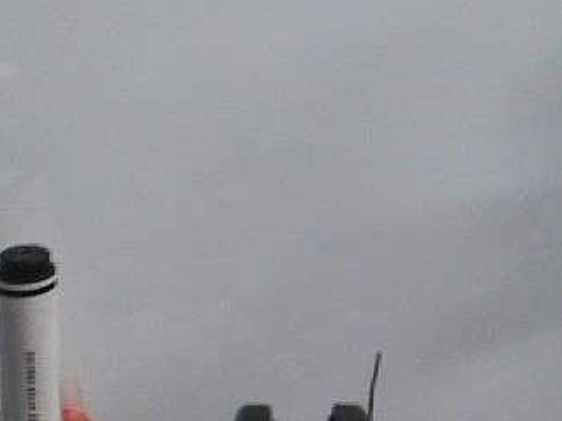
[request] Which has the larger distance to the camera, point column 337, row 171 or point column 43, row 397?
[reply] Point column 337, row 171 is more distant.
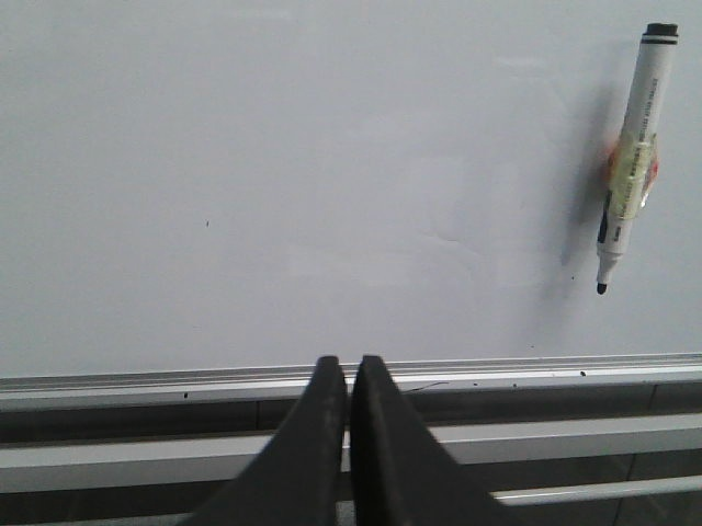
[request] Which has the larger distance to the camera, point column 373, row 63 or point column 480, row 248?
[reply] Point column 480, row 248 is more distant.
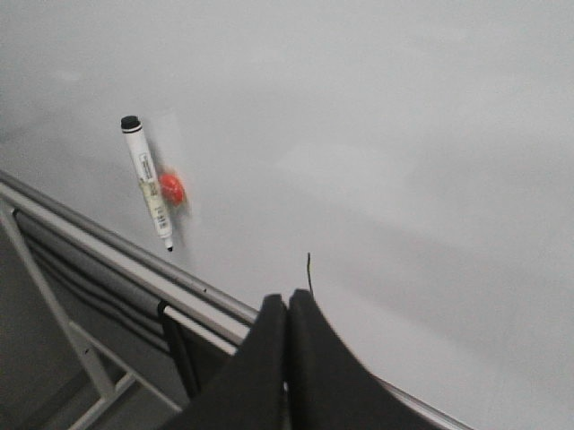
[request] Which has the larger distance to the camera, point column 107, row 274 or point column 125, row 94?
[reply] Point column 107, row 274 is more distant.
